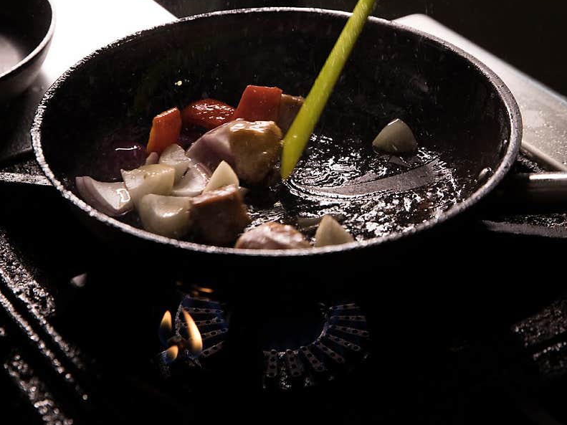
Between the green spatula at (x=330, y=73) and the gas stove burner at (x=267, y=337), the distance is 166 millimetres.
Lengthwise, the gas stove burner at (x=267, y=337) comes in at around 112 millimetres.
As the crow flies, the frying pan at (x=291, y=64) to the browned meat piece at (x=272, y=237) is 215 millimetres.
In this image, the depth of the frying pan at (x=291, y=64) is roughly 888 millimetres.
